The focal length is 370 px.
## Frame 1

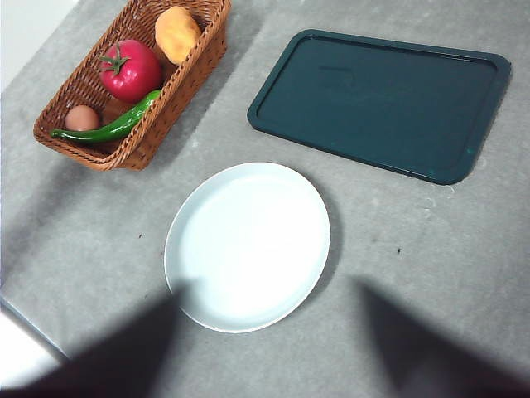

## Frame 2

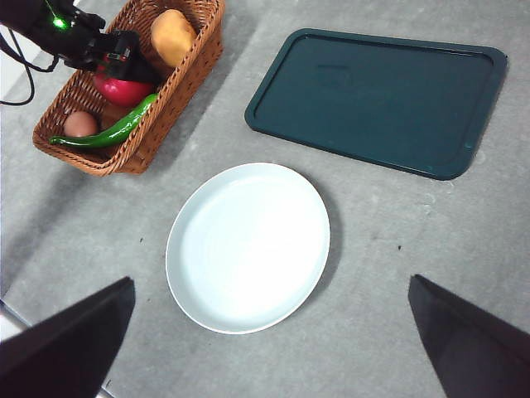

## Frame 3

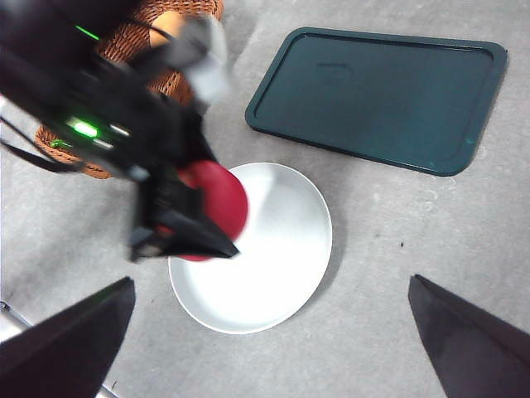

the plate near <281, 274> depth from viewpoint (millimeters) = 381
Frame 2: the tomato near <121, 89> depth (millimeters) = 510
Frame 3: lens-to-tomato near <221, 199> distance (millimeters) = 276
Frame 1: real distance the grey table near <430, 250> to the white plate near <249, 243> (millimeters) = 181
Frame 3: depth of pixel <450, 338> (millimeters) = 98
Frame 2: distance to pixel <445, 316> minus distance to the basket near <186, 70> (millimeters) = -381
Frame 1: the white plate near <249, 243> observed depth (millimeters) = 406
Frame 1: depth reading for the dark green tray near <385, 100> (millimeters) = 433
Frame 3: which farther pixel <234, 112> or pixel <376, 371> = pixel <234, 112>
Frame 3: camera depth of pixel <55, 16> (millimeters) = 198
